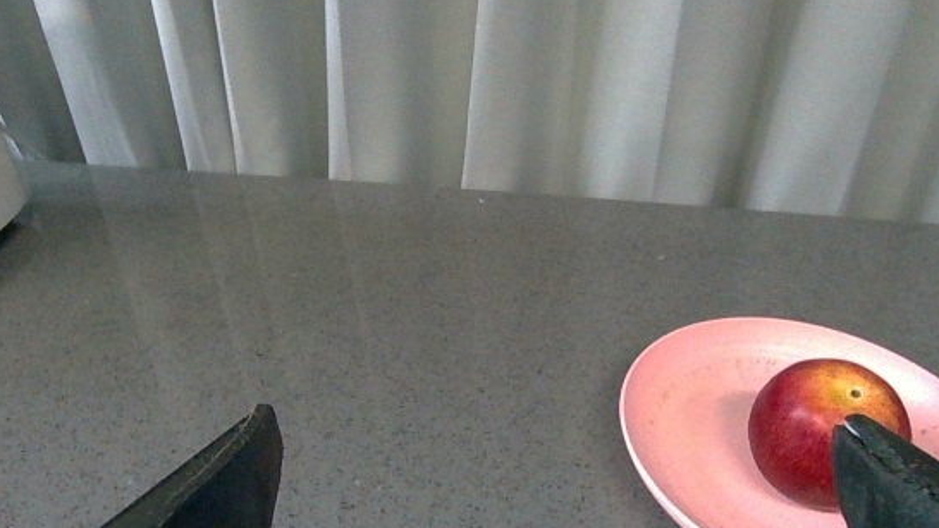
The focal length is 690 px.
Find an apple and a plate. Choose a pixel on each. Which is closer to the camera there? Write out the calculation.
Apple: at (816, 392), depth ≈ 36.4 cm
Plate: at (692, 384), depth ≈ 46.9 cm
Comparison: 36.4 < 46.9
Closer to the camera: apple
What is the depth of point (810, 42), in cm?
62.4
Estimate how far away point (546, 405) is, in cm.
45.9
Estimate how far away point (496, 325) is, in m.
0.539
